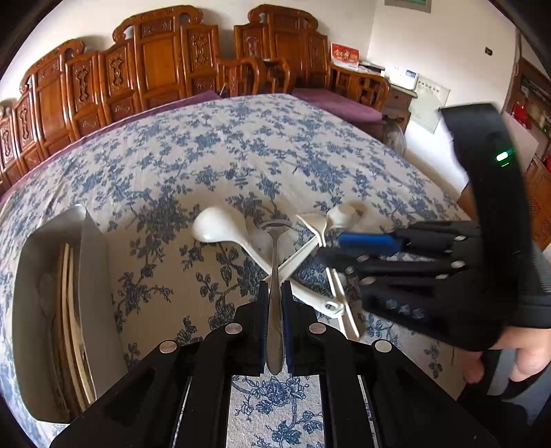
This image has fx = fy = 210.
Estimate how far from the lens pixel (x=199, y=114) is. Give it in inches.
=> 17.4
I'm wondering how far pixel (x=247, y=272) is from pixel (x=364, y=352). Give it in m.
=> 0.133
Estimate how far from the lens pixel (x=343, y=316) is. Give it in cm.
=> 15.9
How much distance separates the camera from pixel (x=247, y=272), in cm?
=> 18.7
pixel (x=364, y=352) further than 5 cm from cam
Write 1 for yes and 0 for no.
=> 1
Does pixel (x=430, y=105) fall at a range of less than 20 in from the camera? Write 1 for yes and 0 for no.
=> 0
